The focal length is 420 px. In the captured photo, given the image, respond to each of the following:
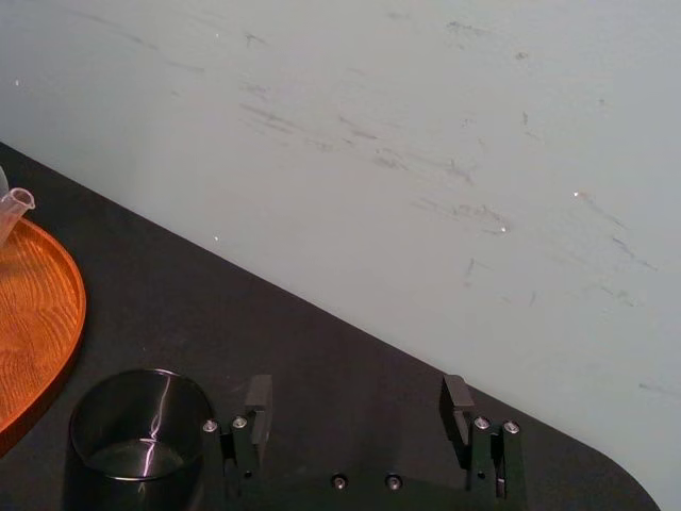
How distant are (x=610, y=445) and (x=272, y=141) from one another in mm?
447

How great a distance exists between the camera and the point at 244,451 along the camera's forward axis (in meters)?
0.14

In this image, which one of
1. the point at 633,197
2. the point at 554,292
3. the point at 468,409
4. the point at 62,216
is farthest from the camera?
the point at 62,216

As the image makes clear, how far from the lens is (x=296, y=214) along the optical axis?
0.43 meters

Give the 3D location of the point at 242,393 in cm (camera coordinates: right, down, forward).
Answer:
(-7.5, 9.8, 31.2)

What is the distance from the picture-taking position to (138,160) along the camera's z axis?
46.3cm

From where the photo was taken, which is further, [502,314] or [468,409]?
[502,314]

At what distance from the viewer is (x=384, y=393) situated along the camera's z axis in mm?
368

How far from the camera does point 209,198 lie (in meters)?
0.45

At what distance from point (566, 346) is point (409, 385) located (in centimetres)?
15.2

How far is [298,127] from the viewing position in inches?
15.59

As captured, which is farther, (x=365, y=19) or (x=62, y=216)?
(x=62, y=216)

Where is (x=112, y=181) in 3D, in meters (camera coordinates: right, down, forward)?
(-0.268, -0.094, 0.484)

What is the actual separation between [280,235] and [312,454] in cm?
22.5

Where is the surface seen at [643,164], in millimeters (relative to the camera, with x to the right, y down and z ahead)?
(233, -76, 322)

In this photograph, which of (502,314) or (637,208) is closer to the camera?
(637,208)

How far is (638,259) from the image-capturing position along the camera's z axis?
0.34 m

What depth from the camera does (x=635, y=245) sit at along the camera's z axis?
34.3 centimetres

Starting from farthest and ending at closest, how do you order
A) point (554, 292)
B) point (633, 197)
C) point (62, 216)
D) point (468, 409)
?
1. point (62, 216)
2. point (554, 292)
3. point (633, 197)
4. point (468, 409)

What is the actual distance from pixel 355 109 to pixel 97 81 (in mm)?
292

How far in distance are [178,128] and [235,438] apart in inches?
14.83

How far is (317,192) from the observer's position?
16.22 inches

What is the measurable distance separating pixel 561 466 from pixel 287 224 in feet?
1.12
